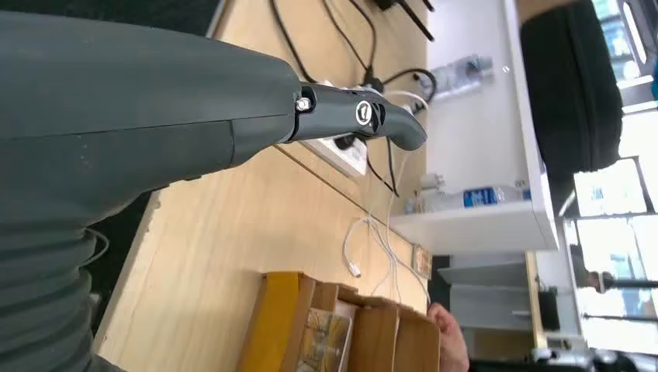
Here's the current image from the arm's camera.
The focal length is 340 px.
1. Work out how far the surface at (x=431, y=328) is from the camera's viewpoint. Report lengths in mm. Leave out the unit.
381
